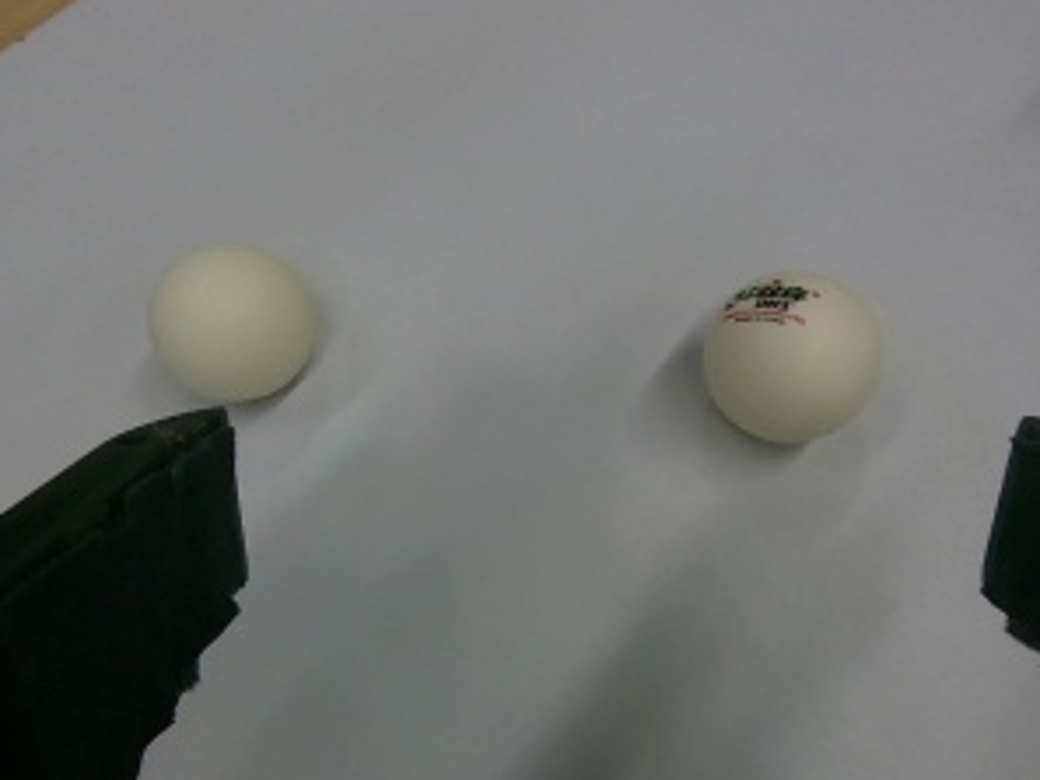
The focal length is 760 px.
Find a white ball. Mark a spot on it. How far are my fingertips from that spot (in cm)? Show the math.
Where the fingertips would meet: at (607, 463), depth ≈ 11.4 cm
White ball: at (793, 351), depth ≈ 16.2 cm
Forward = object depth − fingertip depth = 16.2 − 11.4 = 4.8 cm
Right of the fingertips ≈ 4.4 cm
Down from the fingertips ≈ -2.1 cm
Distance = √(forward² + right² + down²) = √(4.8² + 4.4² + (-2.1)²) = 6.8 cm
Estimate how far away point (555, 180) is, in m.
0.23
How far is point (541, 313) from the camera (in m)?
0.21
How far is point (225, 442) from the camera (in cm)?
8.3
